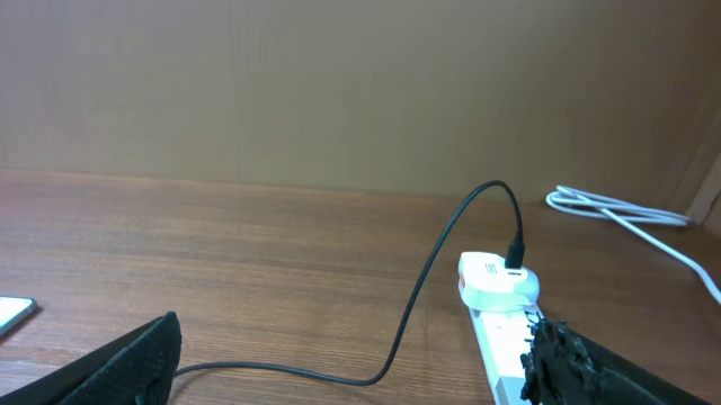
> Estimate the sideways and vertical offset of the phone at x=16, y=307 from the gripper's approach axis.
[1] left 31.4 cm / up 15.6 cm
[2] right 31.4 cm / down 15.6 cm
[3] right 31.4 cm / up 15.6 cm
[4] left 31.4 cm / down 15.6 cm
4
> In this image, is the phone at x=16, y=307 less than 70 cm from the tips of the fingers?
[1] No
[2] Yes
2
